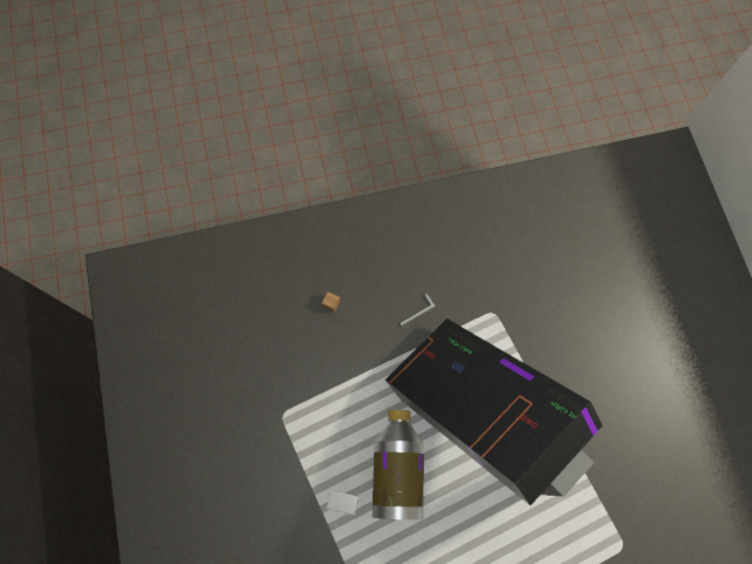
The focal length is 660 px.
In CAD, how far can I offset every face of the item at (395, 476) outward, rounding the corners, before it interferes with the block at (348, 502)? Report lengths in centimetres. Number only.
1.9
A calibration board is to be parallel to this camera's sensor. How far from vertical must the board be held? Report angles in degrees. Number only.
73
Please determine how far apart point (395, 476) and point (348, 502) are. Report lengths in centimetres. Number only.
8.2
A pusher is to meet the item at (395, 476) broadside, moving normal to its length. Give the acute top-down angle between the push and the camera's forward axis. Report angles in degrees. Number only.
88
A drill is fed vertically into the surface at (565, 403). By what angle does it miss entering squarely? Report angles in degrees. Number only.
42
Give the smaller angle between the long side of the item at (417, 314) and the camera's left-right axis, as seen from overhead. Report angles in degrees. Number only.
31
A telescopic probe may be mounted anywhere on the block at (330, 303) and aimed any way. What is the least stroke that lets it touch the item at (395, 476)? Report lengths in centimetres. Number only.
16.5
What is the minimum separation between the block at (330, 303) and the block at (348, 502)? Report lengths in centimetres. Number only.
24.7
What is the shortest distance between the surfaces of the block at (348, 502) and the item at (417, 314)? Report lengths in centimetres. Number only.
24.2
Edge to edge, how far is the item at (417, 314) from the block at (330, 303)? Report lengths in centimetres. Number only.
9.3
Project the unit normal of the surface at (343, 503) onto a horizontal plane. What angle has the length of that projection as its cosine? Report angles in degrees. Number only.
90
